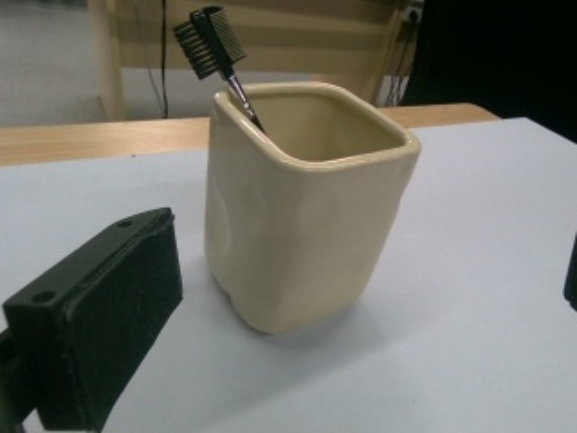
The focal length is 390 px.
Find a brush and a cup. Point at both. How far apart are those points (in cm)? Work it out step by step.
Brush: at (208, 42), depth ≈ 16.5 cm
Cup: at (309, 179), depth ≈ 14.6 cm
Gap across the image ≈ 7.4 cm
Depth gap = 16.5 - 14.6 = 1.9 cm
Total distance = sqrt(gap across the image^2 + depth gap^2) = sqrt(7.4^2 + 1.9^2) = 7.6 cm
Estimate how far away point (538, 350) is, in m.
0.245
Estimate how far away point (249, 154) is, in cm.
15.7
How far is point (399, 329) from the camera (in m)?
0.235
